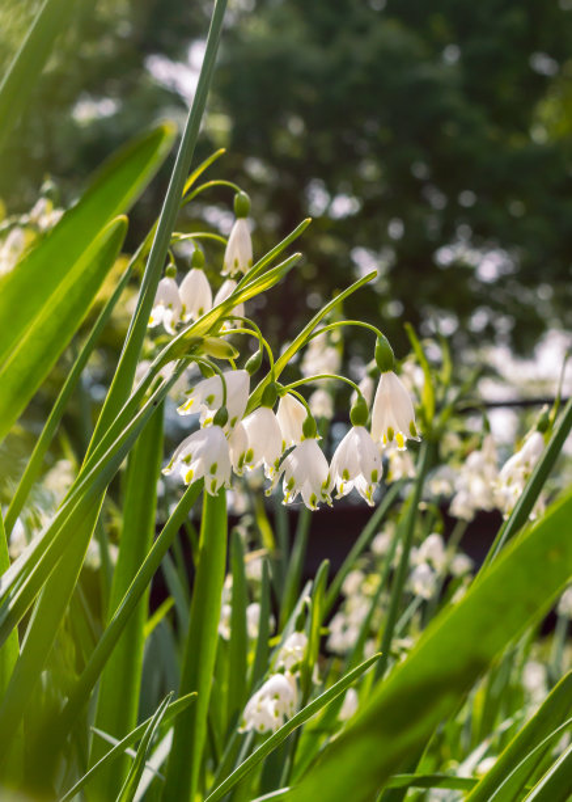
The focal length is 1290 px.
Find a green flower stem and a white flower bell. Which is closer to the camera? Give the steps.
Green flower stem: at (405, 556), depth: about 39.1 cm
White flower bell: at (306, 473), depth: about 29.2 cm
Comparison: 29.2 < 39.1
Closer to the camera: white flower bell
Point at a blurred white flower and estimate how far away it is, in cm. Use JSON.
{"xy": [477, 482], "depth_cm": 49.0}
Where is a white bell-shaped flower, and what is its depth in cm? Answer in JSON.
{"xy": [356, 464], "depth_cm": 29.3}
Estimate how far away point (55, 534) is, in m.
0.264
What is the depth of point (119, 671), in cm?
32.9
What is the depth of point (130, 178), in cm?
26.3
